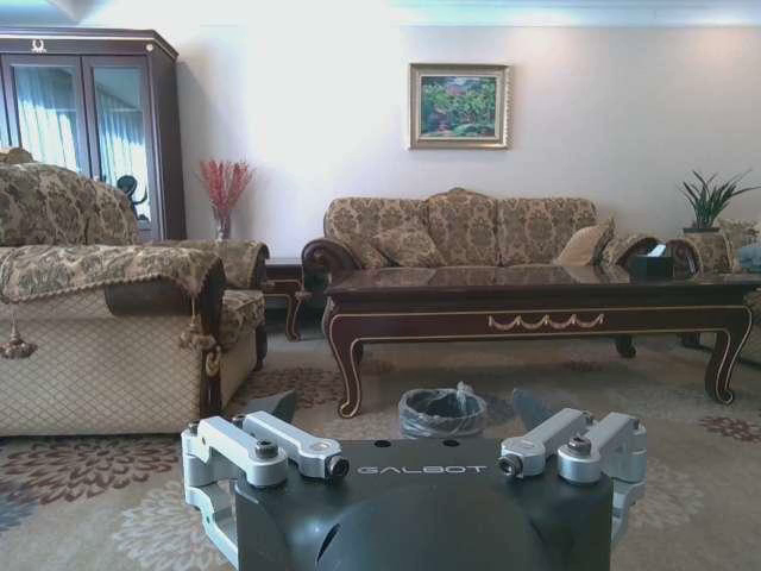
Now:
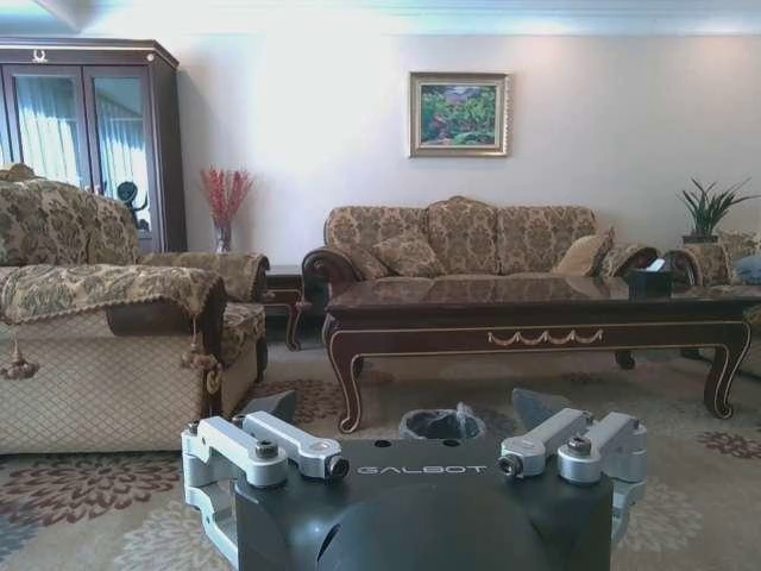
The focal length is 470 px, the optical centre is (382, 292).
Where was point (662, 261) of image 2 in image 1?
[663, 246]
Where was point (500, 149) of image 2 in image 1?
[500, 141]
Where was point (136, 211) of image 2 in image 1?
[135, 204]
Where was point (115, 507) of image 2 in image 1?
[113, 486]
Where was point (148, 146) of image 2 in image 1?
[147, 138]
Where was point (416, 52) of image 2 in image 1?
[416, 44]
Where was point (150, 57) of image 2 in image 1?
[149, 47]
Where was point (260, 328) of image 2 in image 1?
[260, 315]
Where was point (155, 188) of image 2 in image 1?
[154, 180]
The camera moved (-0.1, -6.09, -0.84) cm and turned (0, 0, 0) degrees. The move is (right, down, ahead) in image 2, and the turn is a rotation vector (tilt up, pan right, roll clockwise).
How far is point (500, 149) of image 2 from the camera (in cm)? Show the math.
Match in image 1: (500, 141)
Lens distortion: small
Without the rotation = (500, 141) rotated by (0, 0, 0) degrees = (500, 141)
Disparity in y = 141 - 149 = -8 px, too small to triangulate
Depth ≈ 373.3 cm
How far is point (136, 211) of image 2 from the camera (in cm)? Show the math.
Match in image 1: (135, 204)
Lens distortion: small
Without the rotation = (135, 204) rotated by (0, 0, 0) degrees = (135, 204)
Disparity in y = 204 - 211 = -7 px, too small to triangulate
Depth ≈ 326.7 cm
